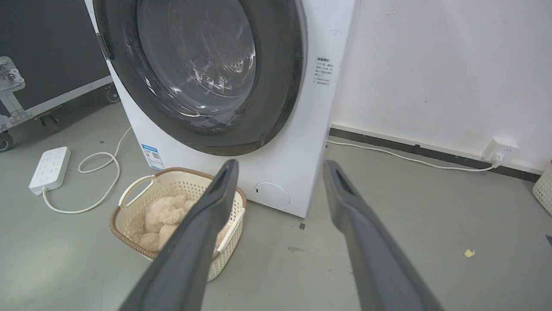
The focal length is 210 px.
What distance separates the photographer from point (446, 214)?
719 mm

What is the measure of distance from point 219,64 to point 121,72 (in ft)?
0.835

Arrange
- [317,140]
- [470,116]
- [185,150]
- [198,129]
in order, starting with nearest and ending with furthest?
1. [317,140]
2. [198,129]
3. [185,150]
4. [470,116]

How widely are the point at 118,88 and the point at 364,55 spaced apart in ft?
2.790

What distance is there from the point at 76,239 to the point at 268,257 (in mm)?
568

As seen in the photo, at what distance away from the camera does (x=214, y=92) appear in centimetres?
53.2

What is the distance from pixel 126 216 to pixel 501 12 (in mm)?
1240

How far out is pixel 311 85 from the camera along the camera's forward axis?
402mm

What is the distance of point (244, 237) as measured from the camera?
632mm

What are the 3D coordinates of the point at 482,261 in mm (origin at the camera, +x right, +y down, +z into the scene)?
(612, 321, 585)

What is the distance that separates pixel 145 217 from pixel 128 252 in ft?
0.404

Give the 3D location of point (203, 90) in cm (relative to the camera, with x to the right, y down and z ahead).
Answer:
(-17.9, -15.9, 54.0)

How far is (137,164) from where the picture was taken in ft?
2.813

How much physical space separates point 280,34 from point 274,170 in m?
0.334

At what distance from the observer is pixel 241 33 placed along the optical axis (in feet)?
1.407

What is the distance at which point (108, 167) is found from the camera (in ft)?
2.765

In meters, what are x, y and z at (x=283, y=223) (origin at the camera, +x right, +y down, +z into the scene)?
(0.029, 0.226, 0.678)

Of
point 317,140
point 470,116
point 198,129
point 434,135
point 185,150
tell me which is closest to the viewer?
point 317,140

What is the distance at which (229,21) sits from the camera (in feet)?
1.388

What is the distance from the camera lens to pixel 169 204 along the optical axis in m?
0.550

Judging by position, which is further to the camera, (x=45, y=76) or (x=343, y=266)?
(x=45, y=76)

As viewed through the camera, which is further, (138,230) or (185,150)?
(185,150)

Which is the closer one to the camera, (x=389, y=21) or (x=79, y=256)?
(x=79, y=256)
